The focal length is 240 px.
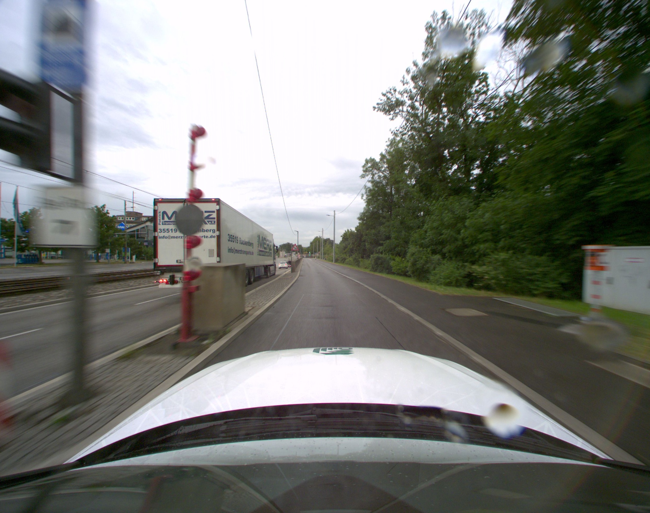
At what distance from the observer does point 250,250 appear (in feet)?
48.5

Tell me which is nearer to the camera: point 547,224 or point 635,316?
point 635,316

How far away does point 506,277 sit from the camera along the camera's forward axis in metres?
8.79

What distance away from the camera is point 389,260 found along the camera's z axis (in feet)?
74.3

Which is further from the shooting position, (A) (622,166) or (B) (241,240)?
(B) (241,240)

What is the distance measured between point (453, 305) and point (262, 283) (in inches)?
484

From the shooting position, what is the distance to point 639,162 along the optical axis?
5.01 meters

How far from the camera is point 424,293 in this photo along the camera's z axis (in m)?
9.32

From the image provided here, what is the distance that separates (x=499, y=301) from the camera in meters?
7.43

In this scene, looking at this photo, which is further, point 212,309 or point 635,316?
point 635,316

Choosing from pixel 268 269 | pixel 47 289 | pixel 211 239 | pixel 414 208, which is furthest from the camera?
pixel 414 208

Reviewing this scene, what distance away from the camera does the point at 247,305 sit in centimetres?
754

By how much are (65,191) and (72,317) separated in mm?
7179

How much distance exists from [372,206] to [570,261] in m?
23.7

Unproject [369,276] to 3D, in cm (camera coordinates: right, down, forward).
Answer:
(302, 156, 1832)

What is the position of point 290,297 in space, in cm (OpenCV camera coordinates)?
(-155, 164, 959)

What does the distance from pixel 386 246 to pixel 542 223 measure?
574 inches

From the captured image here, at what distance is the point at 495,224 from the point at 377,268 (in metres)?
11.0

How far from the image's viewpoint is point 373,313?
22.1 ft

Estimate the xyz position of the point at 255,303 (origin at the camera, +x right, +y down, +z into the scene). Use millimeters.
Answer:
(-2380, 1556, 7831)

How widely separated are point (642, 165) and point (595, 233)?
9.79ft

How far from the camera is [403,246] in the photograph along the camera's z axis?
897 inches

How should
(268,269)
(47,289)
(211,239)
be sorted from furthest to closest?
(268,269) → (47,289) → (211,239)
